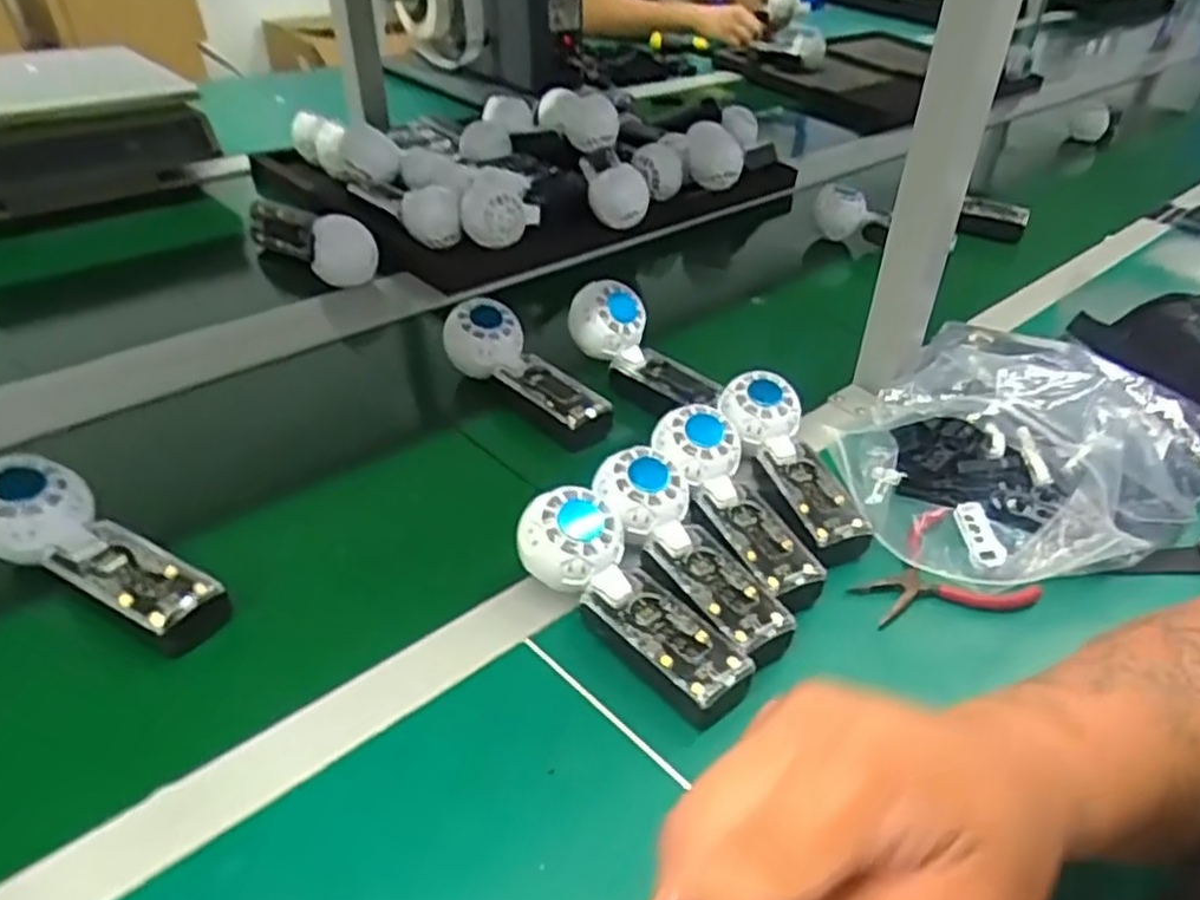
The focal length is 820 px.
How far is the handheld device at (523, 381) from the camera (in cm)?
66.9
